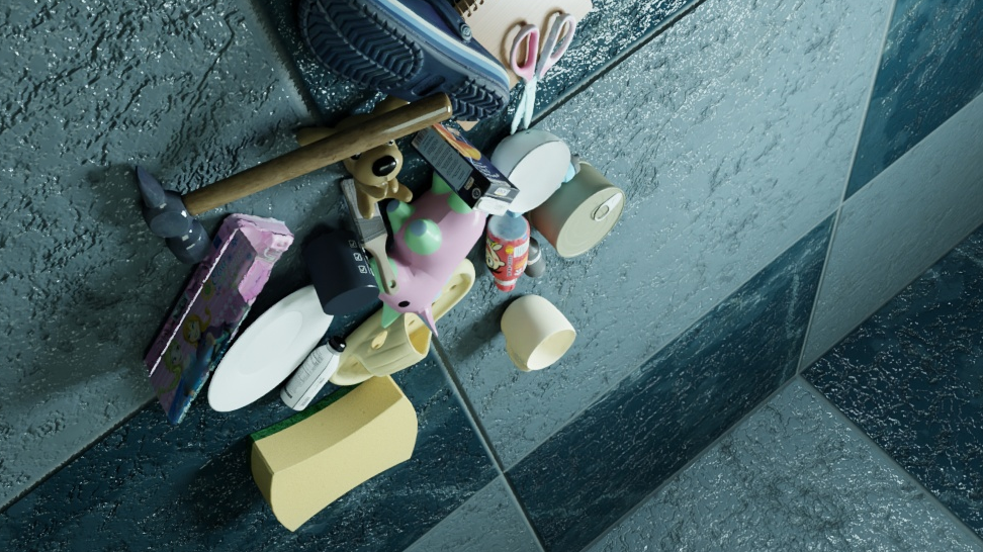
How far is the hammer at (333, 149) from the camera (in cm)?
91.9
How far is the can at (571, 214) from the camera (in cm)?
135.2
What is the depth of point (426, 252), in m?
1.118
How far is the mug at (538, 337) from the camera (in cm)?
150.6
